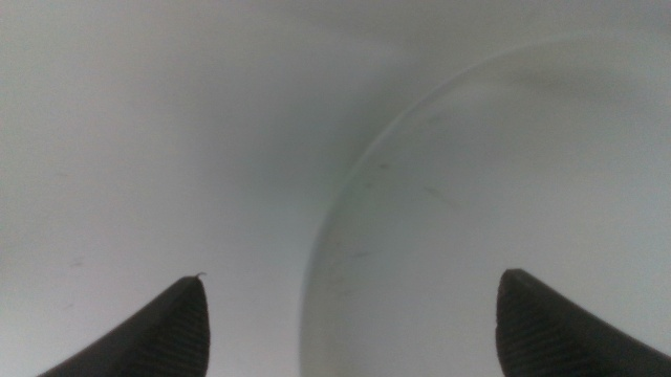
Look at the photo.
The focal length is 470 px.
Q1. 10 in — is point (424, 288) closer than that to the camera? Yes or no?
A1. yes

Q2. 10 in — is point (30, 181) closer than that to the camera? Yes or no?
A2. yes

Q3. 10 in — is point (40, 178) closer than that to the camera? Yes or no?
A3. yes

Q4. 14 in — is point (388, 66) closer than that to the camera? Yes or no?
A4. yes

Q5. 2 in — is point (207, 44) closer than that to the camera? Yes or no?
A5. no

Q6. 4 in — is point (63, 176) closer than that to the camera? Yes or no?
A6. no

